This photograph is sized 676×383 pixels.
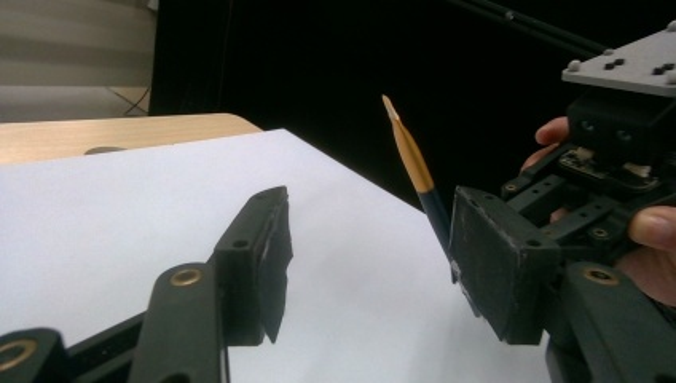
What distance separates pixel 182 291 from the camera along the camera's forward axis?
61mm

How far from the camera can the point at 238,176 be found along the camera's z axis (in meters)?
0.369

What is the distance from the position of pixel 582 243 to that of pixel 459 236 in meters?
0.108

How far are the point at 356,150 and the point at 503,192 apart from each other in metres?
0.999

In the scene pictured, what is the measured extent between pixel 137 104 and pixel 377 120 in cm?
136.1

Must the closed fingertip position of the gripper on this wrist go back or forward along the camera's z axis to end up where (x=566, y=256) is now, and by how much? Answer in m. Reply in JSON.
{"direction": "forward", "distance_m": 0.052}

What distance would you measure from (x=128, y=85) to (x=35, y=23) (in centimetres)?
41.6

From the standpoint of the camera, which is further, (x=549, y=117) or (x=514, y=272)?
(x=549, y=117)

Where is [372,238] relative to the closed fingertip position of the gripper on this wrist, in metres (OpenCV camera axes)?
(0.026, 0.042, 0.251)

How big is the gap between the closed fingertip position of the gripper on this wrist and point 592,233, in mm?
126

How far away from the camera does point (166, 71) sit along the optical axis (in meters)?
1.201

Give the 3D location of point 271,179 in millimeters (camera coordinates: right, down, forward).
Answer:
(-76, -14, 393)

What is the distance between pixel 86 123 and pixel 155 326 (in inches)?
16.77

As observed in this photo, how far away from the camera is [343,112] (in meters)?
1.182

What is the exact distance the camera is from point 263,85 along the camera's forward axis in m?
1.302

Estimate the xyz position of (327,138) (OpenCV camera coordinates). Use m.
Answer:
(-0.039, -0.191, 1.235)

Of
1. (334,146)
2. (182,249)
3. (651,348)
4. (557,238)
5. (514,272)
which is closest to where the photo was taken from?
(651,348)

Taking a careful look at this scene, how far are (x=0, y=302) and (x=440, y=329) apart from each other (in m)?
0.280

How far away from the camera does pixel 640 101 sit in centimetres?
16.4

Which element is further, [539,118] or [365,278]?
[539,118]

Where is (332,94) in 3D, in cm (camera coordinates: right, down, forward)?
(-2.1, -33.2, 118.7)

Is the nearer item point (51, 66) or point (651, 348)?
point (651, 348)

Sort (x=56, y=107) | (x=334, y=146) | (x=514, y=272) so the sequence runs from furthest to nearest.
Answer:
(x=56, y=107) > (x=334, y=146) > (x=514, y=272)

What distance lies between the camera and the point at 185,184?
0.321 m

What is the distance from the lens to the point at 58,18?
119.8cm

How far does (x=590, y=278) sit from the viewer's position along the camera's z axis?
0.064 metres

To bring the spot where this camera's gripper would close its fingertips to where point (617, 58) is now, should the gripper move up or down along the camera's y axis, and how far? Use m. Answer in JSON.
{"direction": "up", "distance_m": 0.076}
